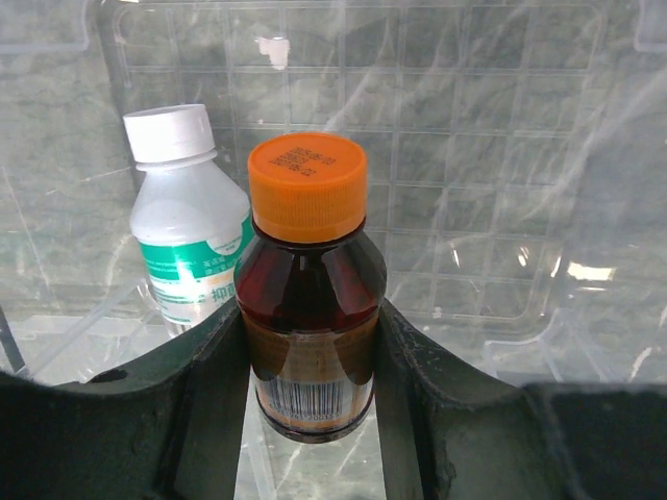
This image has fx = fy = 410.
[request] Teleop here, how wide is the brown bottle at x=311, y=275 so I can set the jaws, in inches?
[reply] 1.6 inches.
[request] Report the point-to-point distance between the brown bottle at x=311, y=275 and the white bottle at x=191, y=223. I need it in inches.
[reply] 2.6 inches.
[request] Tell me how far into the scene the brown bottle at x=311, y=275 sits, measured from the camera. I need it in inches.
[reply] 3.9 inches.
